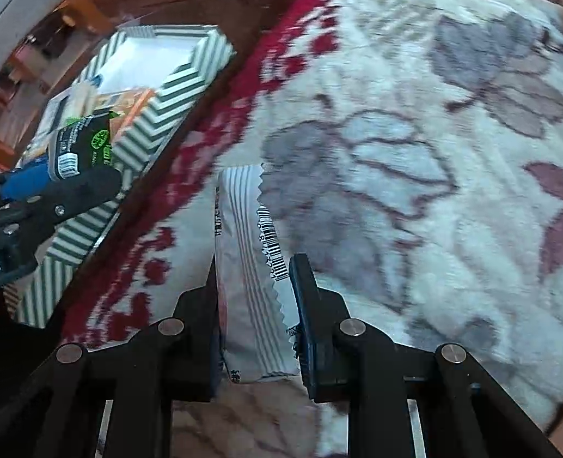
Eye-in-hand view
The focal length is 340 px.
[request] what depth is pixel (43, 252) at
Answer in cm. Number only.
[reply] 23
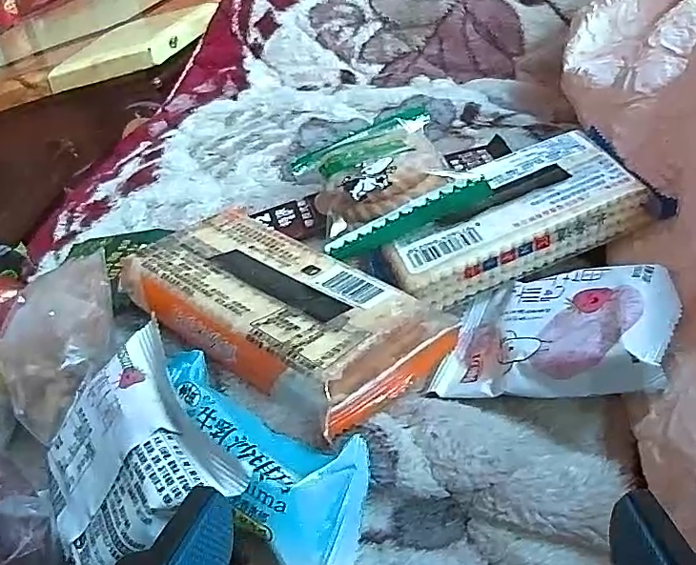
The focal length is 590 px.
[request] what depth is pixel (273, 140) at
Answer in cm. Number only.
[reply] 34
